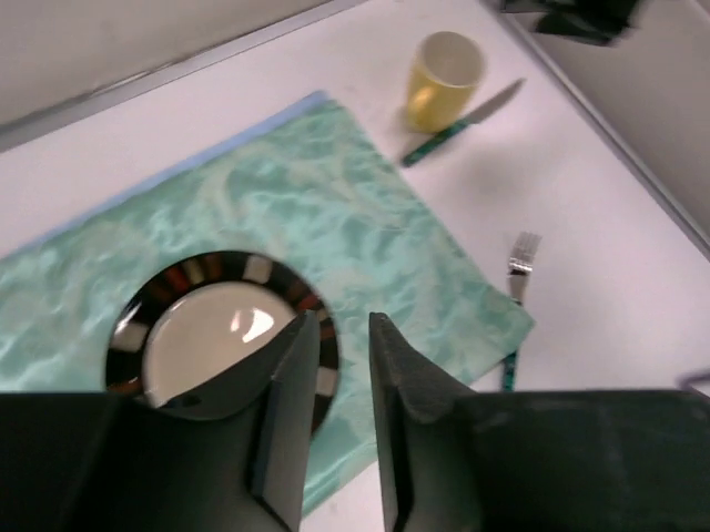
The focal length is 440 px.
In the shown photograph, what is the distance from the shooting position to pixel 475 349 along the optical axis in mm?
464

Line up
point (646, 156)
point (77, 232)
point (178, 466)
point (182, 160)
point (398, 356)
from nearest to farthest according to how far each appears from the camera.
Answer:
1. point (178, 466)
2. point (398, 356)
3. point (77, 232)
4. point (182, 160)
5. point (646, 156)

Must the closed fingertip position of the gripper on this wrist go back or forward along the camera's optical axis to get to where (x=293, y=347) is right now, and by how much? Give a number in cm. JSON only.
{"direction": "back", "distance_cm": 4.3}

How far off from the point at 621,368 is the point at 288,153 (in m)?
0.464

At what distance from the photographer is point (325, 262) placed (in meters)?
0.484

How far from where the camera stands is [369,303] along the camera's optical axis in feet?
1.570

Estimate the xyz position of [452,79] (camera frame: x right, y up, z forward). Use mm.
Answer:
(108, 221, 495)

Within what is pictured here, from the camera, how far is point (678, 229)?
57.3cm

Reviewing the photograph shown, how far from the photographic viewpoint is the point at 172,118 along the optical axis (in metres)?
0.517

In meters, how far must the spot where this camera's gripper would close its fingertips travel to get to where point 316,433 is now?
0.315

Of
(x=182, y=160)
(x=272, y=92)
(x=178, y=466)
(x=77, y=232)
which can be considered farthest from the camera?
(x=272, y=92)

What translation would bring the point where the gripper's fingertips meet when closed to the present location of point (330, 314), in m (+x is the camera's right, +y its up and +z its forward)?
(-0.023, -0.027, 0.299)

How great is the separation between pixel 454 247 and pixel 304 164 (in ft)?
0.665

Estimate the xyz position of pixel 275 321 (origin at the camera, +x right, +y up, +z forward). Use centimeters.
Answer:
(-8.6, -5.2, 45.1)

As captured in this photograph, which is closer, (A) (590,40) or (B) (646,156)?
(A) (590,40)

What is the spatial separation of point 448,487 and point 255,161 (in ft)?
1.646

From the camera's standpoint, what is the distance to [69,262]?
0.442 m

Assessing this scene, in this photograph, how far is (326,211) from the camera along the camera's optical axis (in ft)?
1.647

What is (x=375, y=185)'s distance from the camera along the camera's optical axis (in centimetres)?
52.1

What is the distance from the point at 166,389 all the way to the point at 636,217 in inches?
23.67

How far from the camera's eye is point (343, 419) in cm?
43.7

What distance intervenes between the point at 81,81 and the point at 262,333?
371 millimetres

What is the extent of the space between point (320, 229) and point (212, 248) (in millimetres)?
119

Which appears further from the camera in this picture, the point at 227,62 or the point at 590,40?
the point at 227,62

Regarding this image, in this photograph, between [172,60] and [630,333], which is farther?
[172,60]

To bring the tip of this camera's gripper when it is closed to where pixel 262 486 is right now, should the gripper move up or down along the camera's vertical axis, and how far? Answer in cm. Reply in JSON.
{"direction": "down", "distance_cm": 2.0}

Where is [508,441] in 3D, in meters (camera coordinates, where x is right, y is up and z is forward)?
(0.011, -0.012, 0.032)
